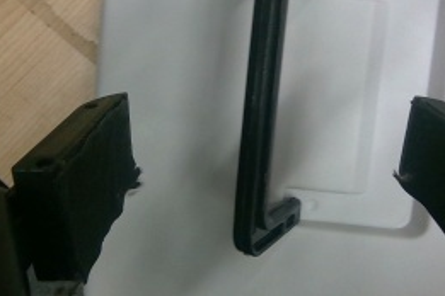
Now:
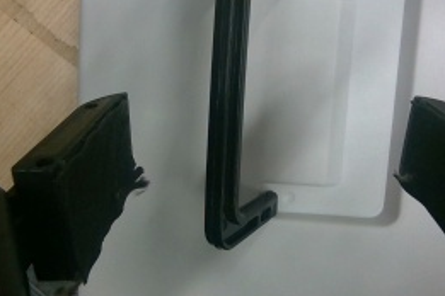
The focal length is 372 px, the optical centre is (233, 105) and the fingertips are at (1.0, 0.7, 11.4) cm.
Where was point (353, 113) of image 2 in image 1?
[382, 119]
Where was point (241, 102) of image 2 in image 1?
[276, 99]
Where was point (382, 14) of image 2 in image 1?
[416, 18]
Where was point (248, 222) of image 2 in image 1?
[273, 228]
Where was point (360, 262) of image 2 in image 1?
[384, 276]
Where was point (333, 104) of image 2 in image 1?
[361, 109]
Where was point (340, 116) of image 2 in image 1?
[368, 121]
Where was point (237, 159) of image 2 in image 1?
[270, 159]
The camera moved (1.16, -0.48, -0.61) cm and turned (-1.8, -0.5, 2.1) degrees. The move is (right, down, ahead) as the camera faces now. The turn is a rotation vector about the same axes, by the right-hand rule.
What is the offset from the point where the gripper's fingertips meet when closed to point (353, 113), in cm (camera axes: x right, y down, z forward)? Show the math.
In image 1: (382, 119)
Lens distortion: small
Without the rotation = (382, 119) rotated by (1.8, 0.5, -2.1) degrees = (386, 102)
Shift in x = 386 − 353 = 33 px
Pixels from centre = 386 − 233 = 153 px
Depth = (focal length × move right − pixels from centre × move ahead) / shift = (372 × 1.16 − 153 × (-0.61)) / 33 = (431.52 − (-93.33)) / 33 = 524.85 / 33 = 15.9 cm
Right of the camera = (x − centre x) × depth / focal length = (353 − 233) × 15.9 / 372 = 5.1 cm
Down from the camera = (y − centre y) × depth / focal length = (113 − 105) × 15.9 / 372 = 0.3 cm
Offset = (right, down, depth) − fingertips = (5.1, 0.3, 15.9) − (1.0, 0.7, 11.4) = (4.1, -0.4, 4.5) cm
Would the fingertips close on that exact spot? no
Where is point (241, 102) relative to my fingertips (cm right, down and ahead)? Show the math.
In image 1: (276, 99)
Lens distortion: small
Without the rotation = (276, 99) rotated by (1.8, 0.5, -2.1) degrees = (279, 86)
Shift in x = 279 − 241 = 38 px
Pixels from centre = 279 − 233 = 46 px
Depth = (focal length × move right − pixels from centre × move ahead) / shift = (372 × 1.16 − 46 × (-0.61)) / 38 = (431.52 − (-28.06)) / 38 = 459.58 / 38 = 12.1 cm
Right of the camera = (x − centre x) × depth / focal length = (241 − 233) × 12.1 / 372 = 0.3 cm
Down from the camera = (y − centre y) × depth / focal length = (102 − 105) × 12.1 / 372 = -0.1 cm
Offset = (right, down, depth) − fingertips = (0.3, -0.1, 12.1) − (1.0, 0.7, 11.4) = (-0.7, -0.8, 0.7) cm
Would the fingertips close on that exact spot? maybe
